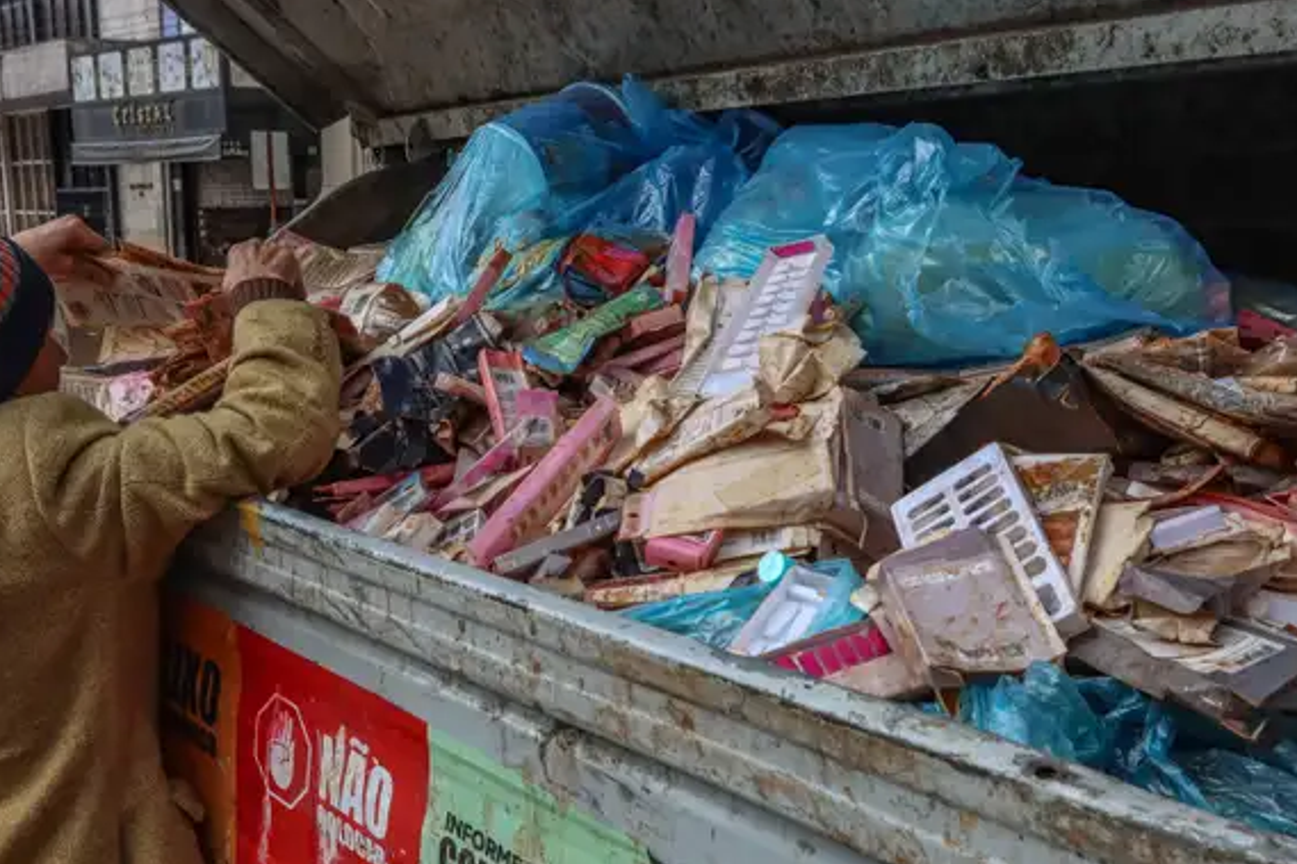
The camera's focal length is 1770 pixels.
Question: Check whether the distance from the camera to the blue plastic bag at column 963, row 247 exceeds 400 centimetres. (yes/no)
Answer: No

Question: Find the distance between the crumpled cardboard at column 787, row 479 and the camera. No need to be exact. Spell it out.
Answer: One hundred seventy-five centimetres

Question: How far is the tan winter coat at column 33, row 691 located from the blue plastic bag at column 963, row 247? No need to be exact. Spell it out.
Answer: One hundred twenty-four centimetres

